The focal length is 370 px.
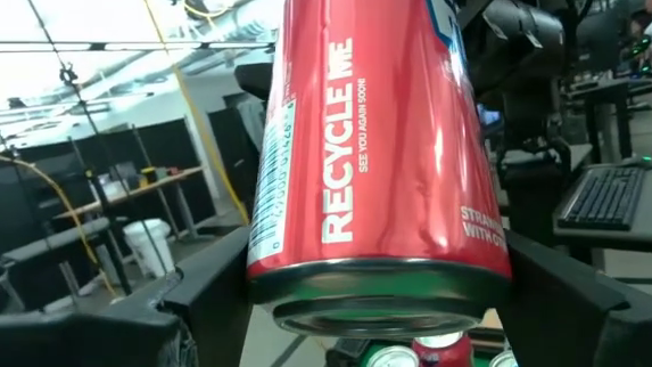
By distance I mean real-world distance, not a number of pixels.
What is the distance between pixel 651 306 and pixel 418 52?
0.225ft

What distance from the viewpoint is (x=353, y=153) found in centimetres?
8.0

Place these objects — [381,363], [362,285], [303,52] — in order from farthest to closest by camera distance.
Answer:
[381,363] → [303,52] → [362,285]

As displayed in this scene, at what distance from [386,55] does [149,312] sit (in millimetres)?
73

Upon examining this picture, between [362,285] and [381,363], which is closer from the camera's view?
[362,285]

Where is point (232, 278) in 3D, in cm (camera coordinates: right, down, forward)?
(-1.8, 1.9, 7.3)

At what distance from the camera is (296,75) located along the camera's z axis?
94 mm

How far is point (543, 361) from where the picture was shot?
0.064 meters

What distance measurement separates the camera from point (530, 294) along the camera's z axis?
67 mm

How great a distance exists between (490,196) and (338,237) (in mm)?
37

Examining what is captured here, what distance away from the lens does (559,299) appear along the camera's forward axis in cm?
6.2

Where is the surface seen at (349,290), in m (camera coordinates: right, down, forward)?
(0.005, 0.021, 0.072)

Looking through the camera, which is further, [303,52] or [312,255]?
[303,52]

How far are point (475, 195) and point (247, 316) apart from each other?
52mm

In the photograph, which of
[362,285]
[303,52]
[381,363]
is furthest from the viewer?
[381,363]

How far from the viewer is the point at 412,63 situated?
0.290 ft

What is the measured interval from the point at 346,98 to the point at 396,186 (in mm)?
24

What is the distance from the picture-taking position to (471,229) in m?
0.074

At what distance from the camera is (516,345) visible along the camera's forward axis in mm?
72

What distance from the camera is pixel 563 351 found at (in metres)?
0.059

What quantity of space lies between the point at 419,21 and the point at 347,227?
0.191 ft

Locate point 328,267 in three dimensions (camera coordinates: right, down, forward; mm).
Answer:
(1, 16, 72)
